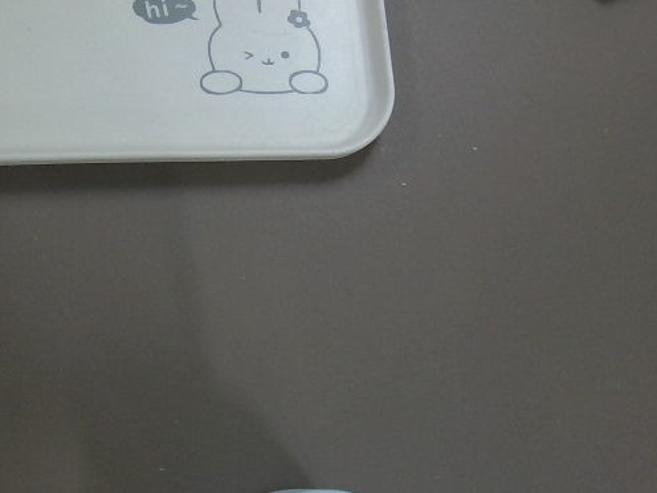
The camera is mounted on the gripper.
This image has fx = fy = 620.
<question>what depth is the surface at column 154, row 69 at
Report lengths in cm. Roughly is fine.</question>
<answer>28 centimetres</answer>
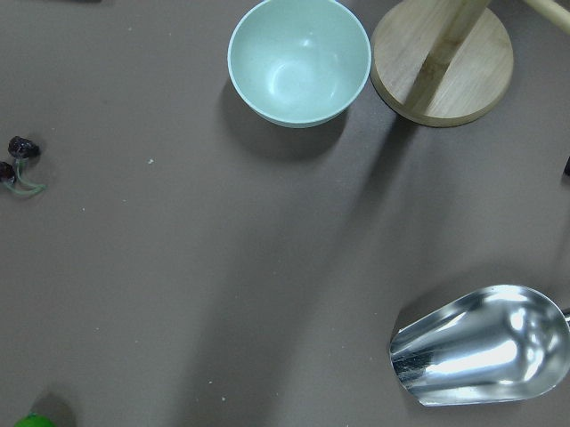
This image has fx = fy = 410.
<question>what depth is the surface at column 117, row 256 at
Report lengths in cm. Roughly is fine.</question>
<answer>41 centimetres</answer>
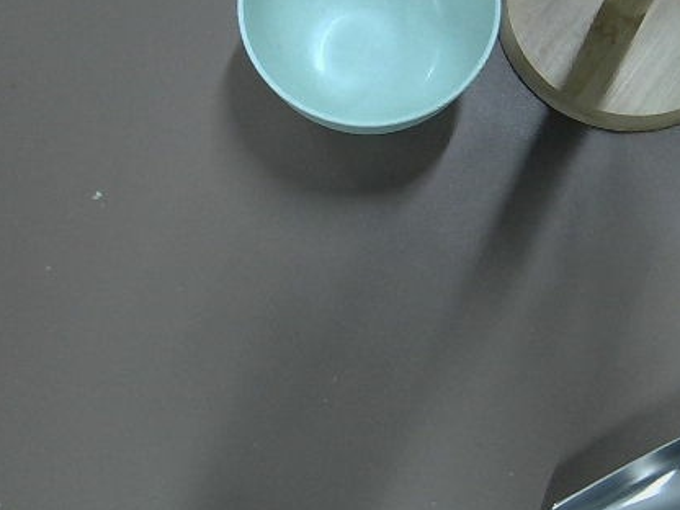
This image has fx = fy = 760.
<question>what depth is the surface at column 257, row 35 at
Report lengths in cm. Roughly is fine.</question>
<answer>40 centimetres</answer>
